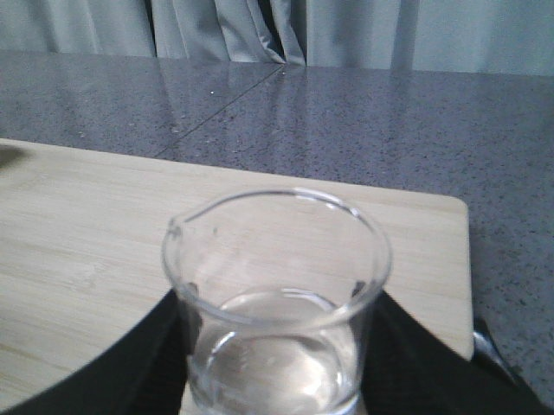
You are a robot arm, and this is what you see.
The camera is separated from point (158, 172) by 25.9 cm.
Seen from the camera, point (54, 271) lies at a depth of 17.7 cm.
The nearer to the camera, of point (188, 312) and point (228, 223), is point (188, 312).
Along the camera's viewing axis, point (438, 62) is 51.4 cm out.
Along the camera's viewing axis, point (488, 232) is 22.2 cm out.
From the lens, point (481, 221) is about 23.0 cm away.
